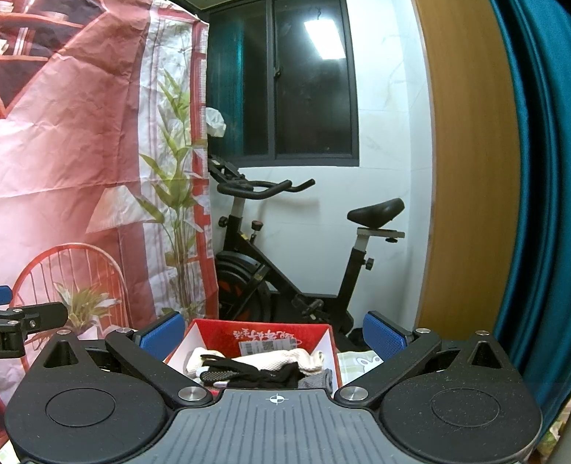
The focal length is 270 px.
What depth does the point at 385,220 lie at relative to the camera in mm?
987

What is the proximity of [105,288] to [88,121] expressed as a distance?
0.48 m

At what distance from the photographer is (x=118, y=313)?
70.3cm

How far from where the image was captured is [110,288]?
0.68 metres

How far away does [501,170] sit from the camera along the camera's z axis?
0.60 metres

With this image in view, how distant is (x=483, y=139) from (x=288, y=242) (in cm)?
109.7

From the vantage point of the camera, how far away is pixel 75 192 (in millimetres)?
548

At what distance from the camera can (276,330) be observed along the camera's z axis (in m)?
0.56

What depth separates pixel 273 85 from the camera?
58.57 inches

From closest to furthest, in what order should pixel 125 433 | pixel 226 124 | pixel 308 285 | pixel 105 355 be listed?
pixel 125 433 → pixel 105 355 → pixel 308 285 → pixel 226 124

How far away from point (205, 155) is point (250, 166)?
507mm

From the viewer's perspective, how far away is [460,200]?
66.3 cm

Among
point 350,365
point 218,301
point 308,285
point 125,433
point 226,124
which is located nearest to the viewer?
point 125,433

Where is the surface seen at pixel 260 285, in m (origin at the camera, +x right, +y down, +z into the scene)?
(-0.118, 0.251, 1.266)

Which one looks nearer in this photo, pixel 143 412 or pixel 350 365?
pixel 143 412

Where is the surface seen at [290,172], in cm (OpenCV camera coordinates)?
(2.7, -31.5, 143.8)

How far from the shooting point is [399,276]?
1.35 meters

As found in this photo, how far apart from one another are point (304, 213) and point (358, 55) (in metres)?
0.93

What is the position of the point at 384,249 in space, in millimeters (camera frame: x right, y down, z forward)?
(510, 84, 1353)

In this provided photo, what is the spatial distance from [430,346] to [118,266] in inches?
33.05

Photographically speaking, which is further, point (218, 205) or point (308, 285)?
point (308, 285)

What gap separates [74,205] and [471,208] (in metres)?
1.08
